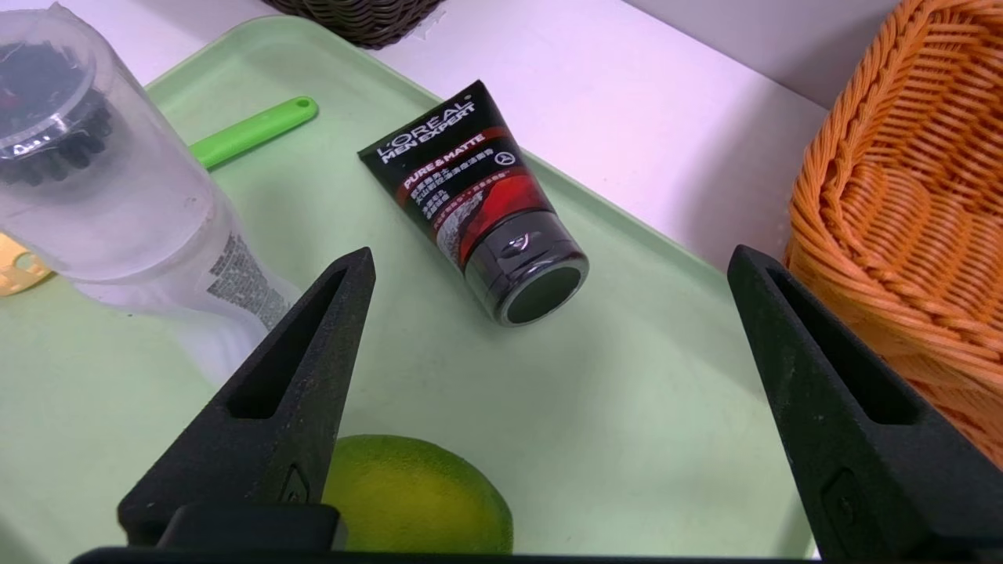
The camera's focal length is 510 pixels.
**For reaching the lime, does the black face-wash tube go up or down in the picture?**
down

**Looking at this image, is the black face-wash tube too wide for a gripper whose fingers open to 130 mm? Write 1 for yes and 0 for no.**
0

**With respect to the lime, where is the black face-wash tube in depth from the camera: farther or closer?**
farther

